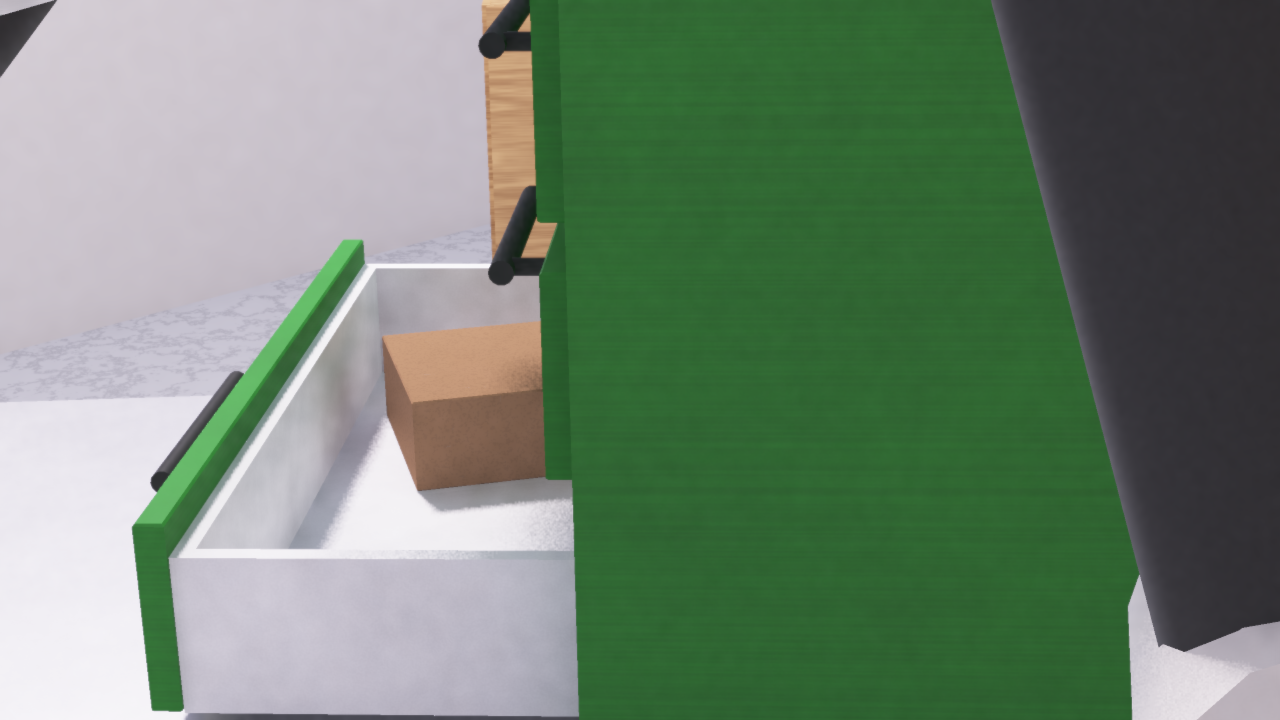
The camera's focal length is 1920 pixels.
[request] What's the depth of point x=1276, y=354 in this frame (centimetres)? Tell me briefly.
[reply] Approximately 33.5 cm.
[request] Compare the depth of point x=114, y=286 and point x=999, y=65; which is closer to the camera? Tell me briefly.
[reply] Should be point x=999, y=65.
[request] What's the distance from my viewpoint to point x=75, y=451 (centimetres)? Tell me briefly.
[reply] About 103.1 cm.
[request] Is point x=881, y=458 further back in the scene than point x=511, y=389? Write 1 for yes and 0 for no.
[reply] 0
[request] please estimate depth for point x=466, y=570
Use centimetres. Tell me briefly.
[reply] Estimated at 70.4 cm.
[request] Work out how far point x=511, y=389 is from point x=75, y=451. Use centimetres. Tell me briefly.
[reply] 26.6 cm
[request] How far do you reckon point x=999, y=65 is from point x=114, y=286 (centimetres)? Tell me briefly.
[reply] Somewhere around 370.5 cm.
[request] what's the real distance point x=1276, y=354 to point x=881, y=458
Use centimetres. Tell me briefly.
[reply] 32.4 cm
